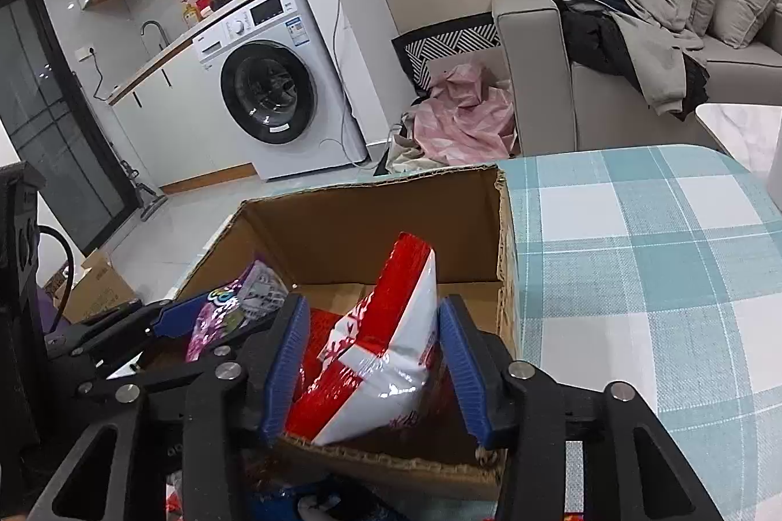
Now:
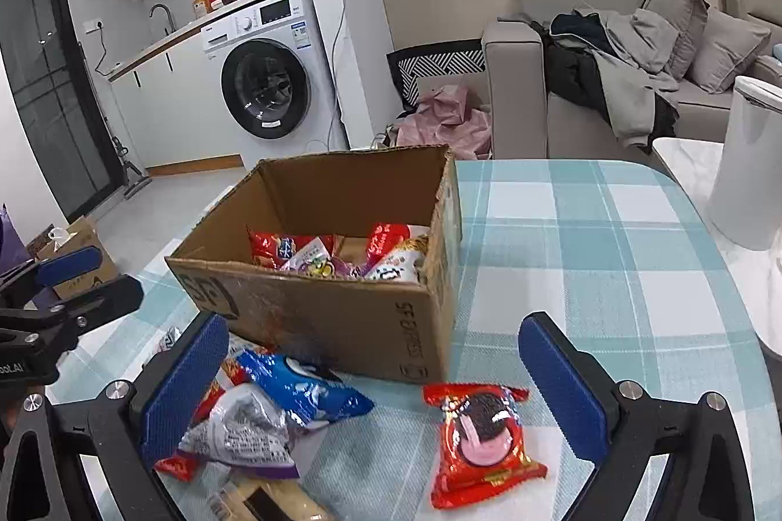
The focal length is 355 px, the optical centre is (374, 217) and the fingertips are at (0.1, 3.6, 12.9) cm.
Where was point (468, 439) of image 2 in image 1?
out of view
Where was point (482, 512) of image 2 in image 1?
out of view
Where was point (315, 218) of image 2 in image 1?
[325, 263]
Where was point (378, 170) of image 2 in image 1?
[403, 199]
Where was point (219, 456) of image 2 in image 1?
out of view
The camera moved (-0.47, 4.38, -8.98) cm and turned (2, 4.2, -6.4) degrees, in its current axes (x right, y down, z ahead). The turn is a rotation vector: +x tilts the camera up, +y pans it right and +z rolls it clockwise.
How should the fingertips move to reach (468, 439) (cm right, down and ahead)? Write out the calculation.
Match in image 1: out of view, so can't triangulate
Depth: about 16.1 cm
Right of the camera: about 5.2 cm
Down from the camera: about 12.1 cm
Offset = (right, down, depth) - fingertips = (5.2, 12.1, 16.1) - (0.1, 3.6, 12.9) = (5.1, 8.5, 3.2) cm
Between the fingers? no
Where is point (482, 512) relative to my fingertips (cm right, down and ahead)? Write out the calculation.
Match in image 1: out of view, so can't triangulate
Depth: about 14.0 cm
Right of the camera: about 6.1 cm
Down from the camera: about 16.6 cm
Offset = (right, down, depth) - fingertips = (6.1, 16.6, 14.0) - (0.1, 3.6, 12.9) = (6.0, 13.0, 1.1) cm
Between the fingers? no
